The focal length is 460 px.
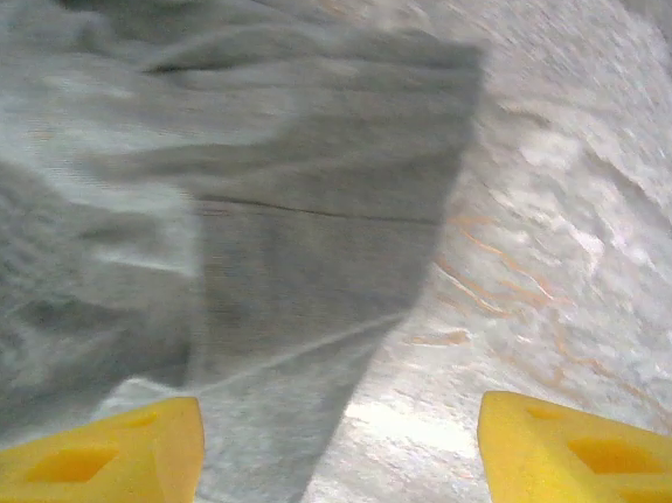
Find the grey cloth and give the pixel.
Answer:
(253, 197)

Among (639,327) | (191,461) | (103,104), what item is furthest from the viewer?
(639,327)

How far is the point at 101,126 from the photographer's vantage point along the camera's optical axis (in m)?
0.130

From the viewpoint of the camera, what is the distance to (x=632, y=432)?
7.2 cm

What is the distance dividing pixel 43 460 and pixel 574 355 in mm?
194

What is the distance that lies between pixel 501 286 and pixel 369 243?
0.251 ft

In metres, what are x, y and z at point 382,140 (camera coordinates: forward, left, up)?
(0.142, -0.015, 0.035)

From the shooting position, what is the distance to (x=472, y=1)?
183 millimetres

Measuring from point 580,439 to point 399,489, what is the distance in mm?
166

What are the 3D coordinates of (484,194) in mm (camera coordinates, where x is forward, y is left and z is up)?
(192, -63, 24)

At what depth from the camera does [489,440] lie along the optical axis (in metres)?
0.089

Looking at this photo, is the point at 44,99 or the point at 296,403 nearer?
the point at 44,99

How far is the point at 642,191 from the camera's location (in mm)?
183

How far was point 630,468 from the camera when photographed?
0.228 ft

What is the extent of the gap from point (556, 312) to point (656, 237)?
0.162ft

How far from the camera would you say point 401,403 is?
20.9cm

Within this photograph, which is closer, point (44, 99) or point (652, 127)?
point (44, 99)

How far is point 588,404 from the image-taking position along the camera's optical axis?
197mm
